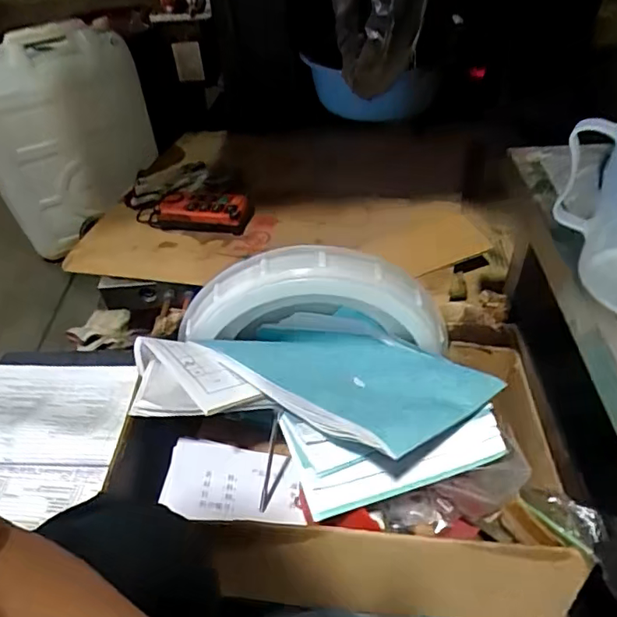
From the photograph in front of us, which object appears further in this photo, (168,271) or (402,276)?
(168,271)

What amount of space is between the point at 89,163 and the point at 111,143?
65mm

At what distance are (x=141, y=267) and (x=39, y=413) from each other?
1.020 ft

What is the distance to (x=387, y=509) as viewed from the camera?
0.551m

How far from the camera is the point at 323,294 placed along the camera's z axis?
23.13 inches

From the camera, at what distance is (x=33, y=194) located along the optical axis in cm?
104.1

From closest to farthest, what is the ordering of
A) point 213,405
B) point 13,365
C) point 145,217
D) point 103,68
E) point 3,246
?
1. point 213,405
2. point 13,365
3. point 145,217
4. point 103,68
5. point 3,246

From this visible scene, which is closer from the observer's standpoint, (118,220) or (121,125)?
(118,220)

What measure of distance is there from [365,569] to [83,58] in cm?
111.4

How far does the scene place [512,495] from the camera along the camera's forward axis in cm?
48.1

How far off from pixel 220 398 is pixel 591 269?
34.3 cm

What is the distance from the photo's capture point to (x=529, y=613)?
48.2cm

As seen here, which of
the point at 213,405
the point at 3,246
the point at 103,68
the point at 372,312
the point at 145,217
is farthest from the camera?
the point at 3,246

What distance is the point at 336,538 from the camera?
1.474 feet

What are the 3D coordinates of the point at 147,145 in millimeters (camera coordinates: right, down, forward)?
(-372, -377, 1213)

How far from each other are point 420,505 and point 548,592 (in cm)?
14.0

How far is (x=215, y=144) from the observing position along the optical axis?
1149 mm

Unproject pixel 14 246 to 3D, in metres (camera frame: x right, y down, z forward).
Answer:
(-0.832, -0.175, 1.485)

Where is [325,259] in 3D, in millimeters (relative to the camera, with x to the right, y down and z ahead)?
(19, -57, 600)

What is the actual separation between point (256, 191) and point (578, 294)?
0.707m

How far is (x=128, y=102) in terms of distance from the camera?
116.3 cm

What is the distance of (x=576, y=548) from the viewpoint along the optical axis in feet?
1.412

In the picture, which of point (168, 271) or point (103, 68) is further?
point (103, 68)
